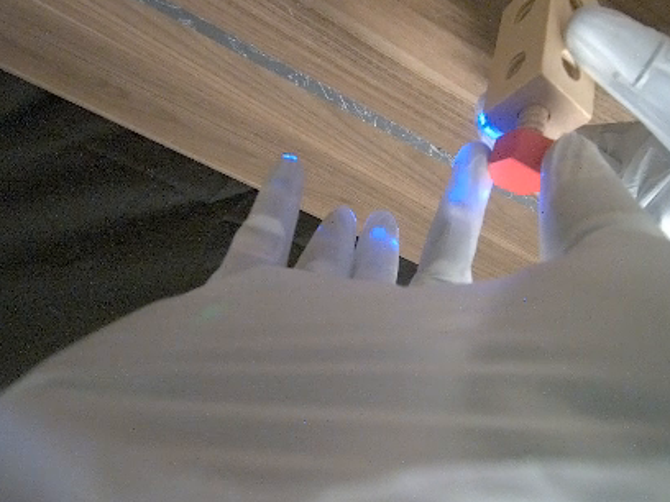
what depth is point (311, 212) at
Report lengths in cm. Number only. 60.1
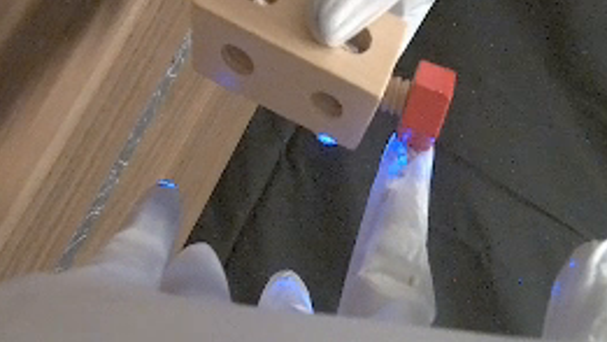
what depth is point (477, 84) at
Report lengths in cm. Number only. 68.5
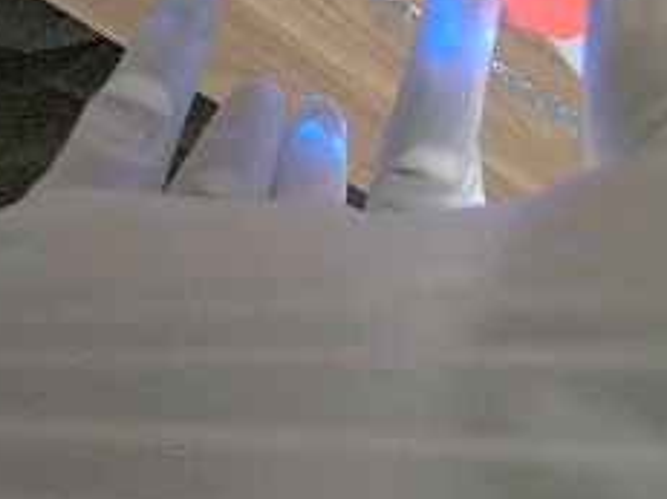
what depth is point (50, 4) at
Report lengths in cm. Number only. 55.9
